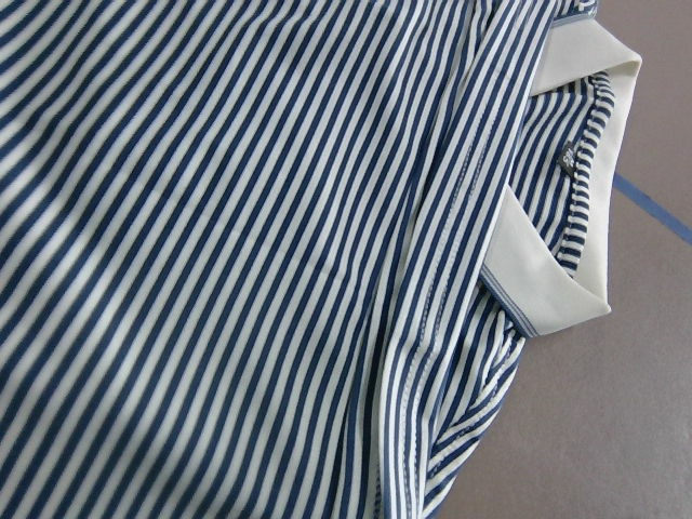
Could you estimate how far point (517, 176) is from the camera, in m? Answer: ~0.244 m.
How far would I have to move to get from point (395, 292) to point (230, 133) in a straight line, in m? Answer: ~0.092 m.
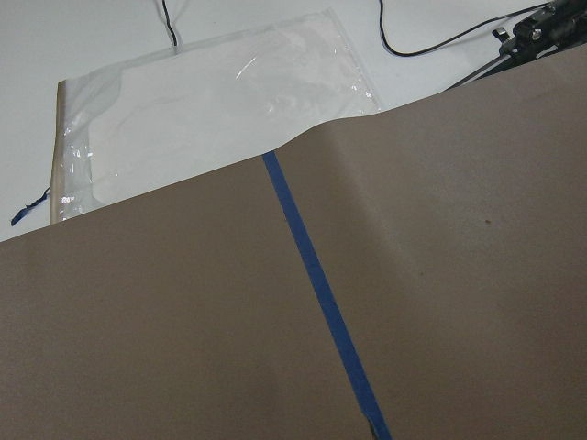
Could you estimate how far point (193, 74) is from the camera, in m? Answer: ~0.537 m.
How far would I have to move to get from point (376, 25) to point (193, 74) in a straight line, in m? Answer: ~0.243 m.
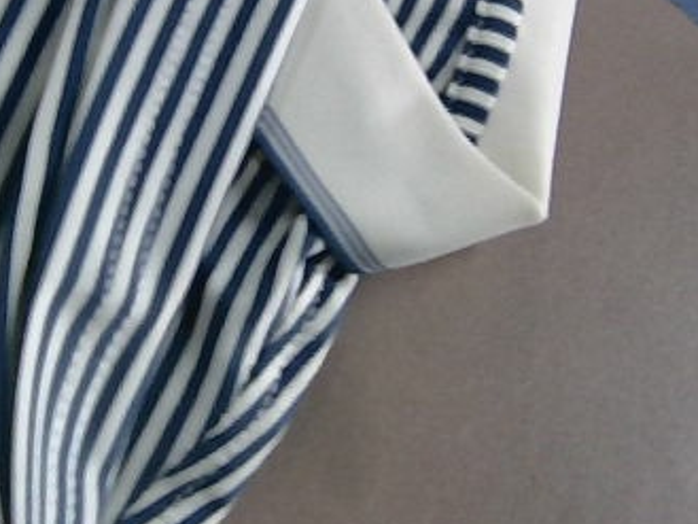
Could you estimate how far point (251, 30) is from the camera, in m? Answer: ~0.179 m.
How far would I have to move to get from point (175, 164) to point (251, 30) in a straight line, in m? Answer: ~0.030 m.
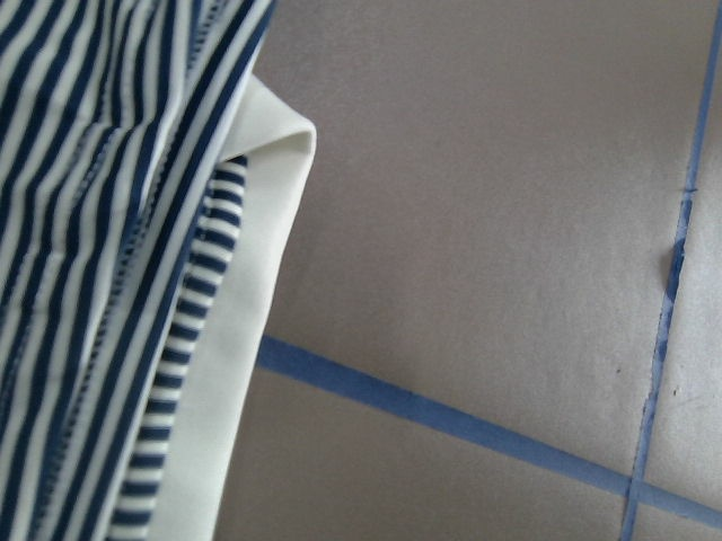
Could you estimate how far point (415, 211) is from the camera, in m? Answer: ~0.199 m.
How far would I have to move to get from point (94, 246) to point (529, 130) in a straight line, in m? Answer: ~0.188 m.
